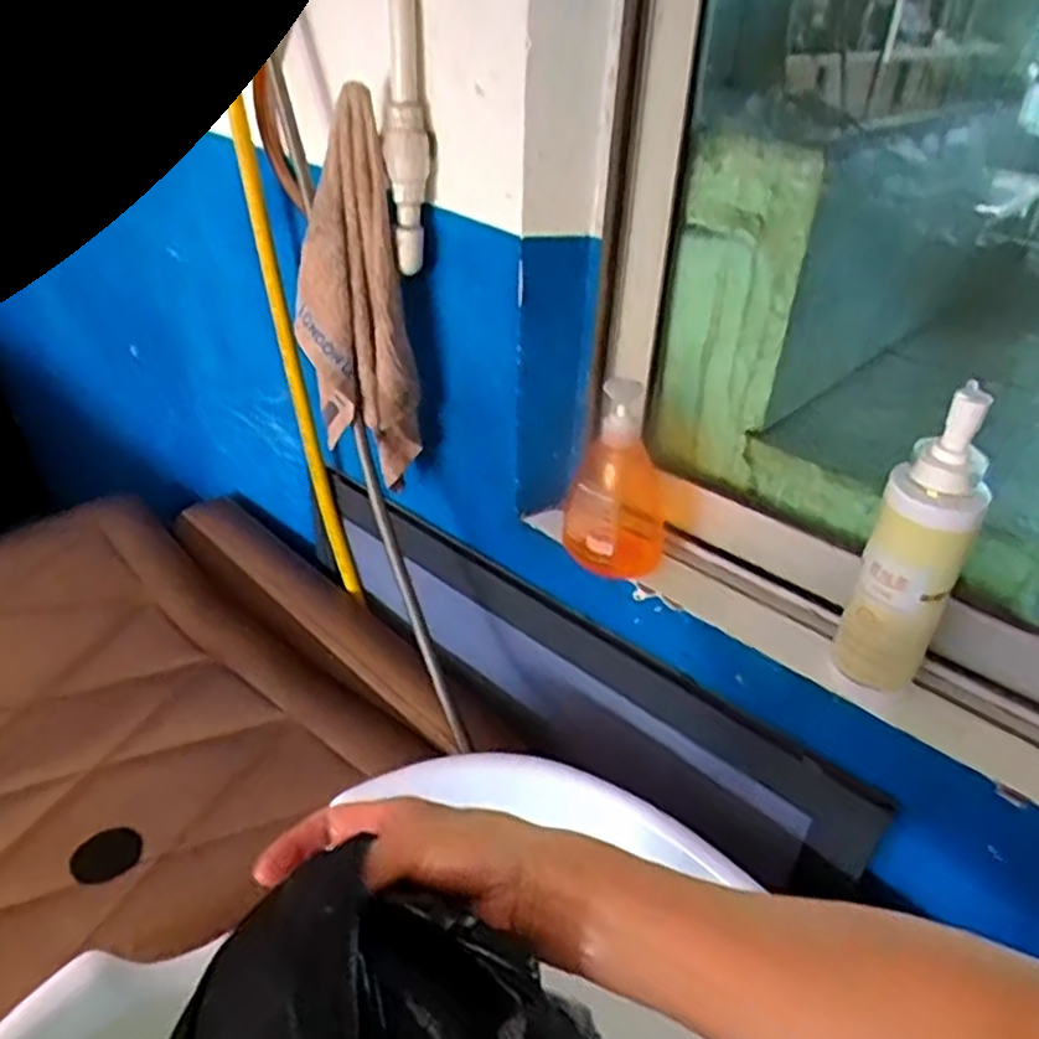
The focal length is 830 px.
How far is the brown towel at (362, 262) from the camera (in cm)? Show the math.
Edges: (339, 96), (399, 488)
Real span ≈ 35.7 cm
Apparent span = √((399 − 339)² + (488 − 96)²) = 397 px
Depth = focal length × real span / apparent span = 830 × 35.7 / 397 = 74.6 cm
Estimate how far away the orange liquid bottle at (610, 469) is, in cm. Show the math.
Edges: (622, 377), (611, 578)
Real span ≈ 17.8 cm
Apparent span = √((622 − 611)² + (578 − 377)²) = 201 px
Depth = focal length × real span / apparent span = 830 × 17.8 / 201 = 73.5 cm
